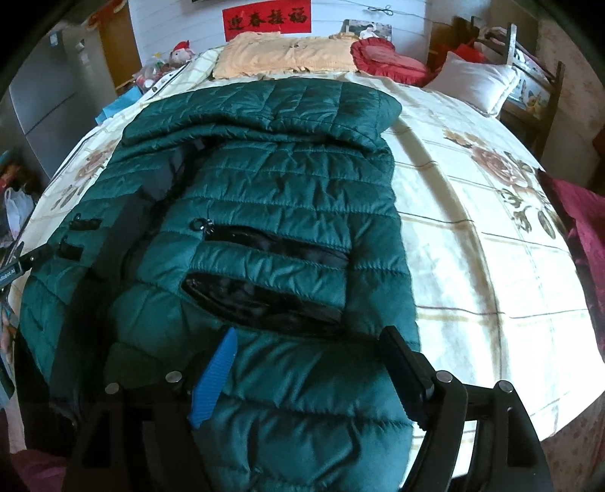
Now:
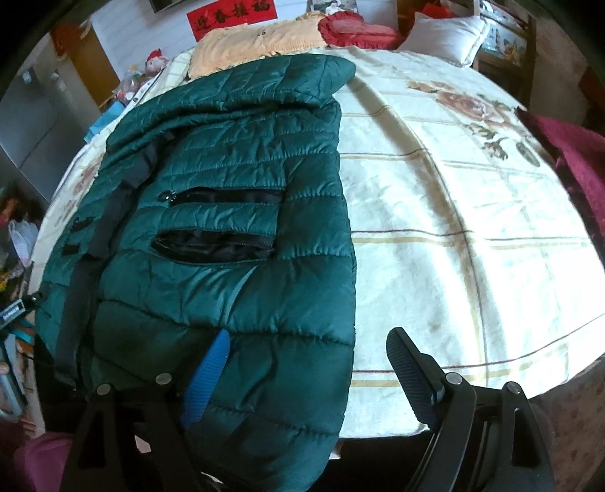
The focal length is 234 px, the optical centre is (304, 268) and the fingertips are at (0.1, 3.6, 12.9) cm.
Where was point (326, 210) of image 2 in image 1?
[399, 291]
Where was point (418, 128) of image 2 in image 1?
[460, 192]
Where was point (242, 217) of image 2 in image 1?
[306, 280]
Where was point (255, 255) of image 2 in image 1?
[323, 330]
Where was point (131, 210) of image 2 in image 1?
[152, 231]
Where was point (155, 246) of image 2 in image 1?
[189, 291]
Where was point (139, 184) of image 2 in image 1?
[162, 197]
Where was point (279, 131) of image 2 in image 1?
[335, 174]
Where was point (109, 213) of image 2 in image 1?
[123, 225]
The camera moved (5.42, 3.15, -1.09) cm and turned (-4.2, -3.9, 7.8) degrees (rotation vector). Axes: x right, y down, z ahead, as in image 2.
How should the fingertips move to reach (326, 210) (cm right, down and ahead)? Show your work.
In image 1: (399, 291)
Lens distortion: small
Without the rotation = (399, 291) rotated by (4.2, 3.9, -7.8) degrees = (419, 260)
Disparity in x = 419 - 326 = 93 px
Pixels from centre = 419 - 304 = 115 px
Depth = (focal length * move right - pixels from centre * move ahead) / disparity = (234 * 5.42 - 115 * (-1.09)) / 93 = (1268.28 - (-125.35)) / 93 = 1393.63 / 93 = 15.0 cm
Right of the camera = (x - centre x) * depth / focal length = (326 - 304) * 15.0 / 234 = 1.4 cm
Down from the camera = (y - centre y) * depth / focal length = (210 - 268) * 15.0 / 234 = -3.7 cm
Offset = (right, down, depth) - fingertips = (1.4, -3.7, 15.0) - (0.1, 3.6, 12.9) = (1.3, -7.3, 2.1) cm
Between the fingers? no
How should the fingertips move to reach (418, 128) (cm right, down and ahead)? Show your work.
In image 1: (460, 192)
Lens distortion: too large to triangulate
Depth ~ 21.9 cm
Right of the camera ~ 13.7 cm
Down from the camera ~ -16.8 cm
Offset = (right, down, depth) - fingertips = (13.7, -16.8, 21.9) - (0.1, 3.6, 12.9) = (13.6, -20.4, 9.0) cm
Between the fingers? no
